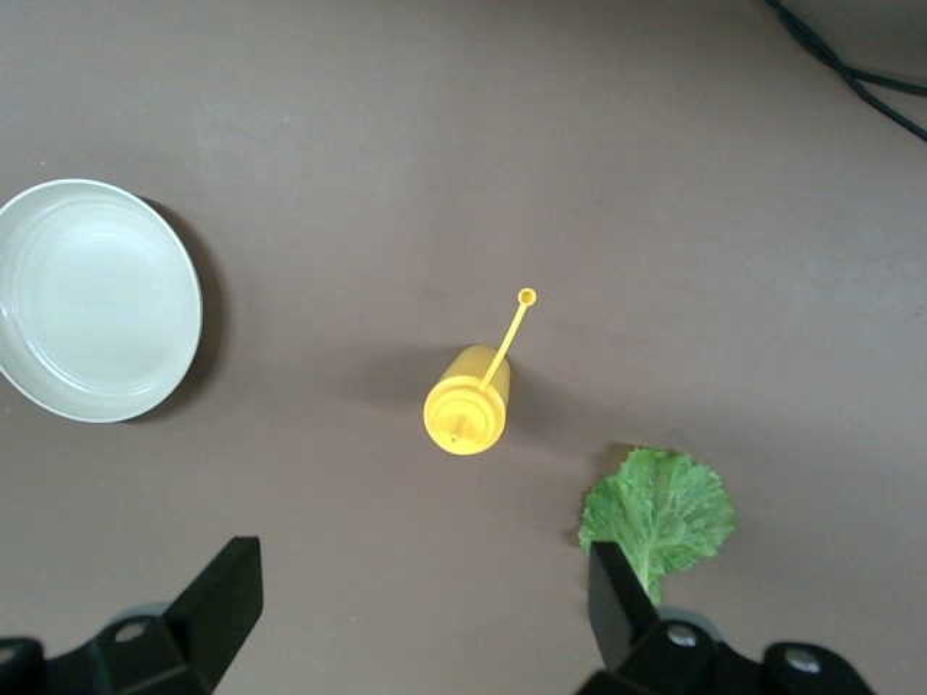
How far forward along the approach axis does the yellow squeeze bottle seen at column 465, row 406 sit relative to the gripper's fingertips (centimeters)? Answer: 14.8 centimeters forward.
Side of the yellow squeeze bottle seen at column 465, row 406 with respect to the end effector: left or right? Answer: Right, I think.
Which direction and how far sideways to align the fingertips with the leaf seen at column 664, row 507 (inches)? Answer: Looks like 6.7 inches to the right.
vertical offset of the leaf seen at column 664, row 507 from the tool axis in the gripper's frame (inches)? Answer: It's 3.9 inches down.
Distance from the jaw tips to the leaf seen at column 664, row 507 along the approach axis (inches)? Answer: 10.6 inches in the pointing direction.
